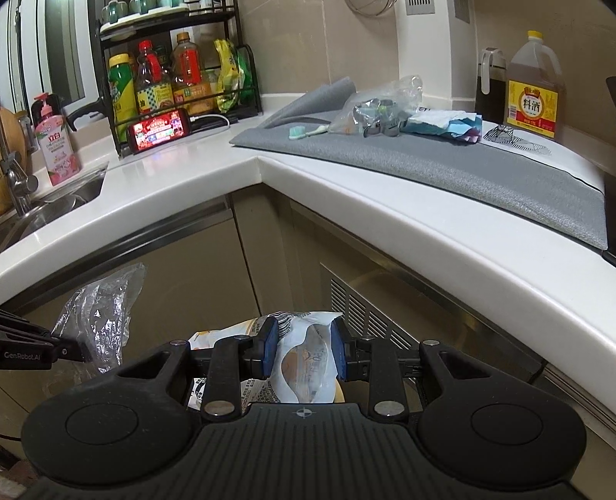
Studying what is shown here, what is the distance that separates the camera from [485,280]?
0.159 m

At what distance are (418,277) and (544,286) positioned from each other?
11.9cm

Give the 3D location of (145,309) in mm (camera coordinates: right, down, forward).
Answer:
(-242, 80, 386)

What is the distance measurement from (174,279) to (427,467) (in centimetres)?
41.8

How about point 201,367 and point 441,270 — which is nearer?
point 201,367

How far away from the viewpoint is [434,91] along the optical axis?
0.546 m

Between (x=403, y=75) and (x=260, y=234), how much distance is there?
53.5cm

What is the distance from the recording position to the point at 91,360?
0.553 ft

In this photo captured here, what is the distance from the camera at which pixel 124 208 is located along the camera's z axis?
30.3 centimetres

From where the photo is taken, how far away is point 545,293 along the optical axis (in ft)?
0.414

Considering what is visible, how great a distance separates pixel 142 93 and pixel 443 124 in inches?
26.80

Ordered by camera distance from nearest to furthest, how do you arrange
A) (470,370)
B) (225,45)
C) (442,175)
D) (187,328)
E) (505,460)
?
(505,460)
(470,370)
(442,175)
(187,328)
(225,45)

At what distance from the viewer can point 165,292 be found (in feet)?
1.301

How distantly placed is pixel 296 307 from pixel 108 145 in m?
0.742

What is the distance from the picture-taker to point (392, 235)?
22.0 centimetres

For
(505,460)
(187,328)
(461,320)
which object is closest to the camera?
(505,460)

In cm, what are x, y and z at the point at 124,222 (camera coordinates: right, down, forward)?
(-22.6, -4.2, 30.9)

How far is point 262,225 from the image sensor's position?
44.8 centimetres

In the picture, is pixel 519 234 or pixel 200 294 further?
pixel 200 294

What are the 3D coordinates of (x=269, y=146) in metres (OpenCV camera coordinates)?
(-0.051, -0.155, 0.385)

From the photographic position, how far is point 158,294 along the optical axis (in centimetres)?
39.1

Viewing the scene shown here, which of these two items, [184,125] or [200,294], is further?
[184,125]

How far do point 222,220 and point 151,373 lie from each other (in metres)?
0.346
